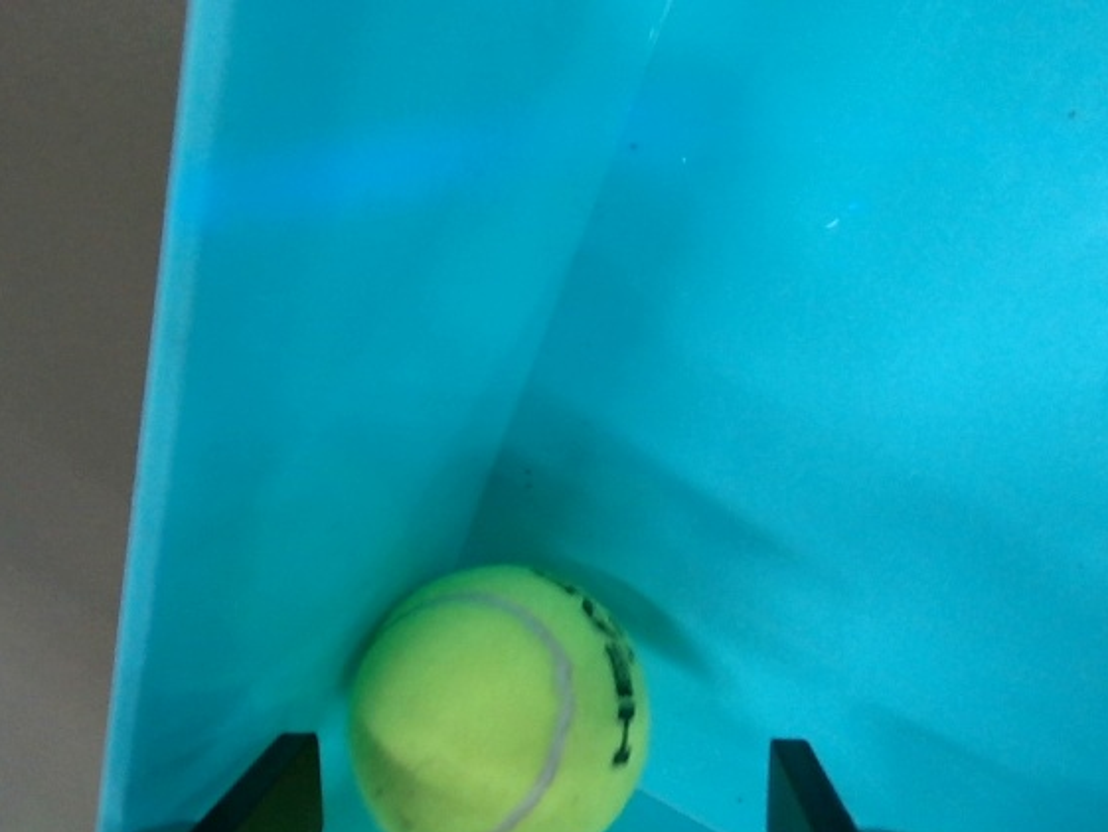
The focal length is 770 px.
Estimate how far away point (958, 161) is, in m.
0.14
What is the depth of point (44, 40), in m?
0.18
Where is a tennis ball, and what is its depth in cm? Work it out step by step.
Pixel: (498, 696)
Endpoints: (350, 723), (648, 723)
Apparent span = 648 - 350 = 298 px
True span ≈ 6.1 cm
Distance = focal length * true span / apparent span = 770 * 6.1 / 298 = 15.8 cm
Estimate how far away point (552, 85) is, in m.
0.12
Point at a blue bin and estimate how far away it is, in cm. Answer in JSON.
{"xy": [796, 325], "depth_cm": 15.4}
